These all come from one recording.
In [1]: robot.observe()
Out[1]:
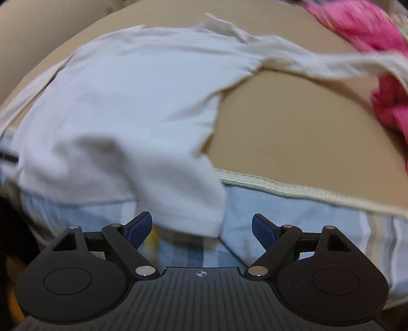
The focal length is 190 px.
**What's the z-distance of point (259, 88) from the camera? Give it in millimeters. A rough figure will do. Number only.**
295

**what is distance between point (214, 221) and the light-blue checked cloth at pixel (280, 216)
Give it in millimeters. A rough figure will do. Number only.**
71

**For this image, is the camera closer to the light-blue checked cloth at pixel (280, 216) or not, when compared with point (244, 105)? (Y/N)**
Y.

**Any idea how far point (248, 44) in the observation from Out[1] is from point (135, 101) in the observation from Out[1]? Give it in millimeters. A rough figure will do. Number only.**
241

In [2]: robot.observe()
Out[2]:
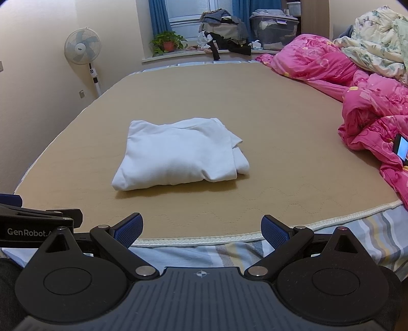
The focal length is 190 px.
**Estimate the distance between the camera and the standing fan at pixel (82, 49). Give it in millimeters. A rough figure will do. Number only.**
1324

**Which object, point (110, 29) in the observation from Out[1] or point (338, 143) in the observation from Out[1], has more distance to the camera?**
point (110, 29) in the observation from Out[1]

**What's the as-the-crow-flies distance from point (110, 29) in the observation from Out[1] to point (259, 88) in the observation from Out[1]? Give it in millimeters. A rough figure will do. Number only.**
688

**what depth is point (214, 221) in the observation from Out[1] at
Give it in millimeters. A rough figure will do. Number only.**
176

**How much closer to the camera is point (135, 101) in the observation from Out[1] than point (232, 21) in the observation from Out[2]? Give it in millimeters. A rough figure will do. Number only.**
1437

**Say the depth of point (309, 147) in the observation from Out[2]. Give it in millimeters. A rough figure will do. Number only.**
439

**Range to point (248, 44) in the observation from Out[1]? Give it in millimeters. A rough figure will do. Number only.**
297

